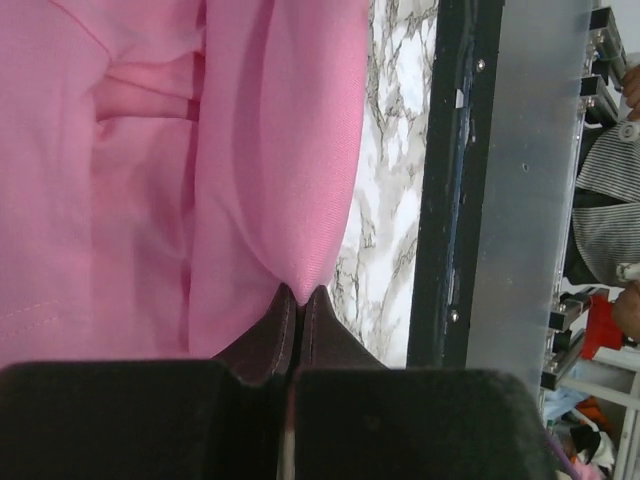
(1) is the spot at [92, 133] further away than 2.3 inches from cam
Solution: yes
(2) is the spot at [232, 109] further away than 3 inches from cam
Solution: yes
(3) is the spot at [368, 254] further away than 20 inches from cam
Solution: no
